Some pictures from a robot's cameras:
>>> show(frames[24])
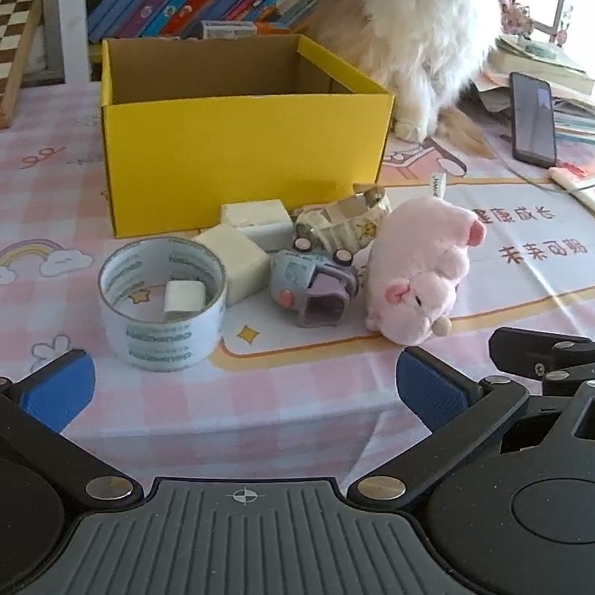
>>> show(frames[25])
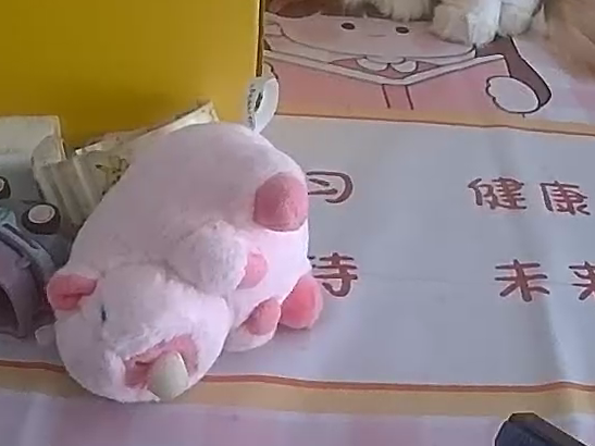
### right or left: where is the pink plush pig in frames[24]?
Right

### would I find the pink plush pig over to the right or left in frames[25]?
Left

